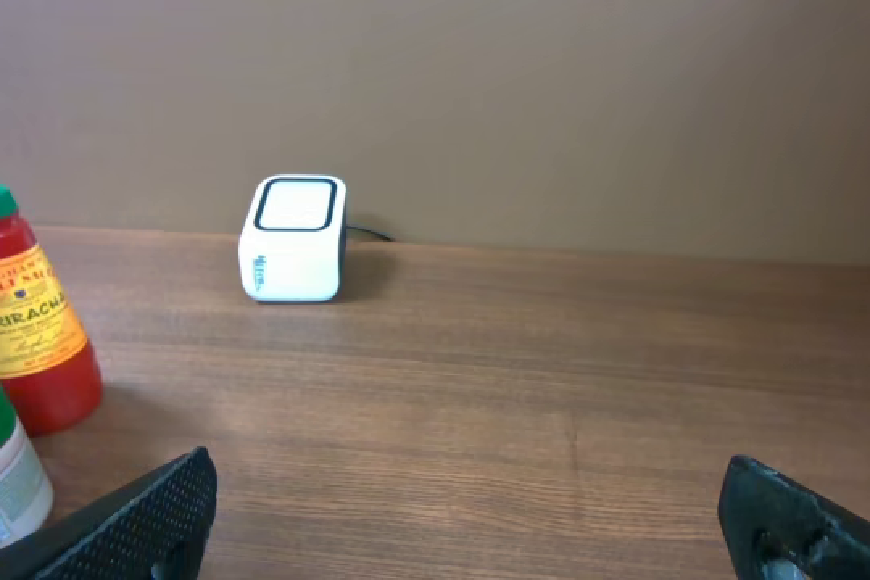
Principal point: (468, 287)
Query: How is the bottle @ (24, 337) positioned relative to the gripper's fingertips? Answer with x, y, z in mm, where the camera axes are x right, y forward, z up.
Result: (-262, 211, 6)
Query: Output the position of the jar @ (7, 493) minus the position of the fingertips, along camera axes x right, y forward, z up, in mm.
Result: (-215, 147, -61)
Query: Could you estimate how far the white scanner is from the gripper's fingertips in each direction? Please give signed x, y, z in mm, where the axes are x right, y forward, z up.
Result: (-162, 385, 84)
